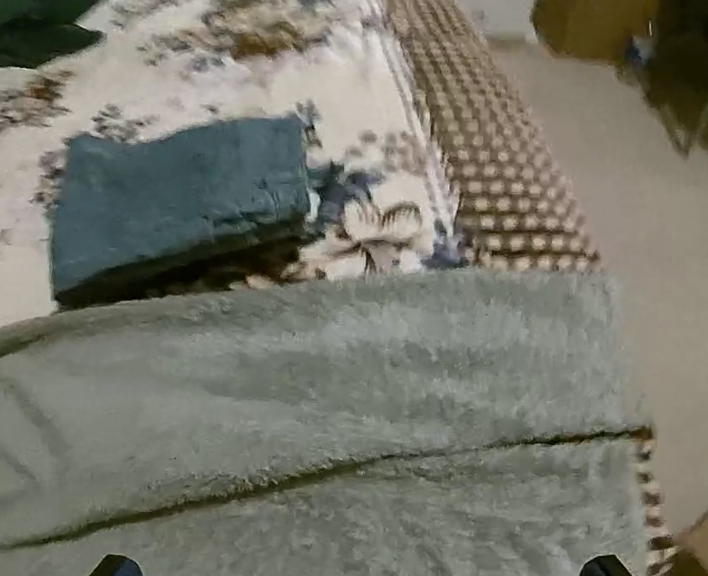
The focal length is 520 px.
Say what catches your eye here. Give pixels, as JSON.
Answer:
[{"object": "folded blue towel", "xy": [189, 194]}, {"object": "fluffy grey towel", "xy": [279, 446]}]

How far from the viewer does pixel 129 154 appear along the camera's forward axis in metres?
0.650

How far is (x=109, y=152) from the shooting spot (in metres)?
0.653

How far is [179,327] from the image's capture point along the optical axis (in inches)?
23.81

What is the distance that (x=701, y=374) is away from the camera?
1.296 m

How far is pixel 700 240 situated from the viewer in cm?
157.9
